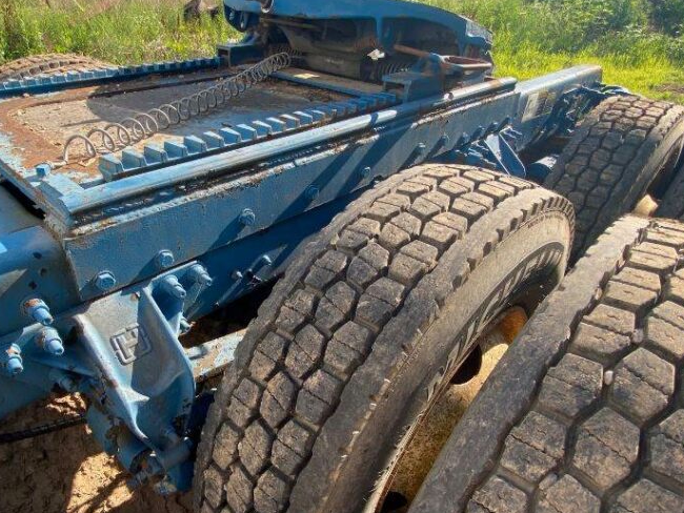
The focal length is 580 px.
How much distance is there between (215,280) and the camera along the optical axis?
2188 mm

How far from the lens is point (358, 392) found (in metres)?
1.45

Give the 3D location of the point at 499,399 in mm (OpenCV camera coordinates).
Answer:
(354, 328, 1336)

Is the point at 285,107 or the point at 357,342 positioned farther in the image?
the point at 285,107

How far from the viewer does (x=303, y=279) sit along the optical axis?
169 centimetres

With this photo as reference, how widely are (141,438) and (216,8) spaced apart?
36.6 feet

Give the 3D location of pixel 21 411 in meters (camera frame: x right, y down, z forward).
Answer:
(-1.64, 0.79, 2.80)

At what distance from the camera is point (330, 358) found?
5.01 feet

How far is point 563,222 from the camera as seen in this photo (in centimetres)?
211

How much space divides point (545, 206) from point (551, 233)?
0.34ft

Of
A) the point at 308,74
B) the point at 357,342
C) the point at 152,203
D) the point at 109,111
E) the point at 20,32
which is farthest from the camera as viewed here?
the point at 20,32

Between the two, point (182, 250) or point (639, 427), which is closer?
point (639, 427)

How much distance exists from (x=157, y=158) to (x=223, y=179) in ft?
0.76

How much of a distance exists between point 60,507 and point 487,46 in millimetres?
3266

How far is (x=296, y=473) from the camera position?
4.88ft

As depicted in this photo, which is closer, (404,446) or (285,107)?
(404,446)

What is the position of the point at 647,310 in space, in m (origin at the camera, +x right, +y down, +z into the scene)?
(0.72, 0.13, 1.44)

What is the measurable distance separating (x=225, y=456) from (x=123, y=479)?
1239 mm

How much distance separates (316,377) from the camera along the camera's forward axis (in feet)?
4.99

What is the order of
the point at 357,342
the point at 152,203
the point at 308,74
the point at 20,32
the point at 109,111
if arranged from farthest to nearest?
the point at 20,32
the point at 308,74
the point at 109,111
the point at 152,203
the point at 357,342

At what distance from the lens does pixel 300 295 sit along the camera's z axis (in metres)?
1.66

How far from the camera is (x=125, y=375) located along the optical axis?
1.70 meters

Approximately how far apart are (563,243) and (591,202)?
4.49 ft
